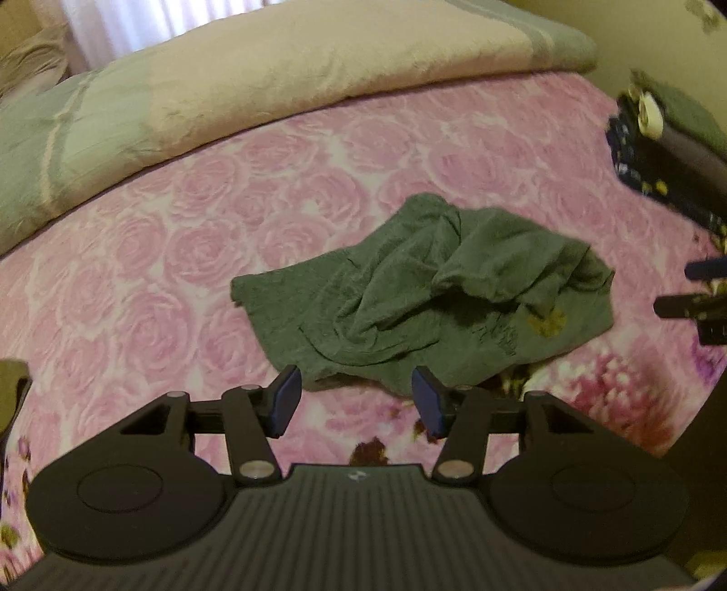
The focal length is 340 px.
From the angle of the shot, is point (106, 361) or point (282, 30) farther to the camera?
point (282, 30)

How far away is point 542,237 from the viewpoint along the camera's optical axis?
299mm

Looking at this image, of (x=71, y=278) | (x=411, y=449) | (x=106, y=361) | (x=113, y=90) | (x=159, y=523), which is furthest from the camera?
(x=113, y=90)

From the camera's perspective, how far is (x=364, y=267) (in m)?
0.35

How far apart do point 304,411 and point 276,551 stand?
10.76 inches

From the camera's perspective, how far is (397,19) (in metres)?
0.61

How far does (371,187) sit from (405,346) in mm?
240

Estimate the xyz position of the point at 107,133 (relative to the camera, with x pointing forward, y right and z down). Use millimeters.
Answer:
(445, -457, -287)

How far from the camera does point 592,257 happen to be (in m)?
0.31

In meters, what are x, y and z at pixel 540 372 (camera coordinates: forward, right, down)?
(0.304, 0.188, 0.084)

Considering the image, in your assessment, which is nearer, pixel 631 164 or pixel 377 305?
pixel 377 305

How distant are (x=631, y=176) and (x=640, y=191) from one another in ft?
0.11

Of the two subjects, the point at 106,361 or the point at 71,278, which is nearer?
the point at 106,361

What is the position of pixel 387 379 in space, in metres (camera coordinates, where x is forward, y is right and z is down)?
(0.293, 0.027, 0.079)

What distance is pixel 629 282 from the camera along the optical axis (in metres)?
0.35

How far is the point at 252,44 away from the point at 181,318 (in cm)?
60.1

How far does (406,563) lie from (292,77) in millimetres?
637

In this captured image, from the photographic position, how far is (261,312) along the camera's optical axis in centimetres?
35.0

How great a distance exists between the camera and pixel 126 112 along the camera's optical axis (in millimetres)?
468

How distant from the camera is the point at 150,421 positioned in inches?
3.05

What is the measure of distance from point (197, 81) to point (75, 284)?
415mm

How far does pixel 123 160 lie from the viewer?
0.46 m

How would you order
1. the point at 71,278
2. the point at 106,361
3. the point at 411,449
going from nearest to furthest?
the point at 411,449 → the point at 106,361 → the point at 71,278
